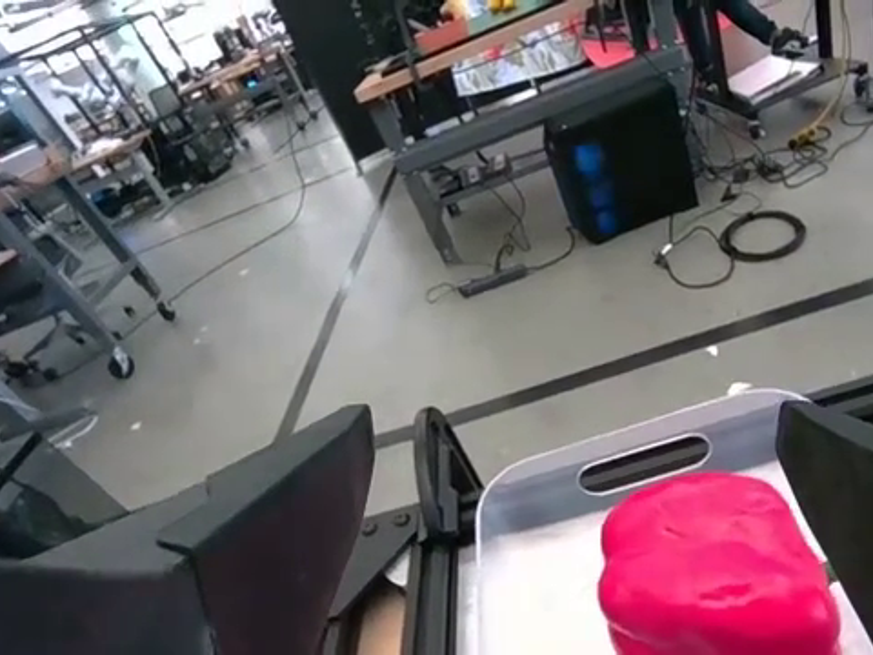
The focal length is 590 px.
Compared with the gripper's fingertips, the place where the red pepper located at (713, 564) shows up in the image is lower.
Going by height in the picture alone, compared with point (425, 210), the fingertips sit lower.
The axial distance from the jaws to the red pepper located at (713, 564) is 2 in.
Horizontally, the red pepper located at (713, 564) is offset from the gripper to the right.
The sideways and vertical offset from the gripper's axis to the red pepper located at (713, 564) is 2 in to the right and 3 in down.
